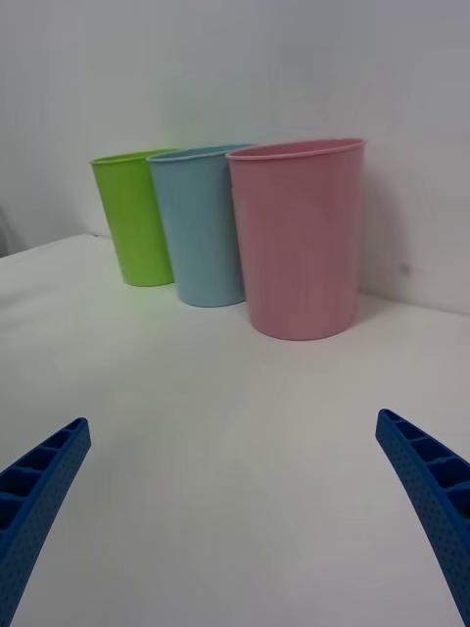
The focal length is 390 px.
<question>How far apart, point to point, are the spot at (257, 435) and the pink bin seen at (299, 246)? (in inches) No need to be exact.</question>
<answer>8 inches</answer>
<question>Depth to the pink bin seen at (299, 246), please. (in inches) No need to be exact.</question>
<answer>17 inches</answer>
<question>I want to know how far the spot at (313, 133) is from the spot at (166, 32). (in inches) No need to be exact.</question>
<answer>13 inches</answer>
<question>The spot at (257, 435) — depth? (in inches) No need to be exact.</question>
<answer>14 inches</answer>
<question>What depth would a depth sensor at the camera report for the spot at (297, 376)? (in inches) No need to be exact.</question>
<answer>17 inches</answer>
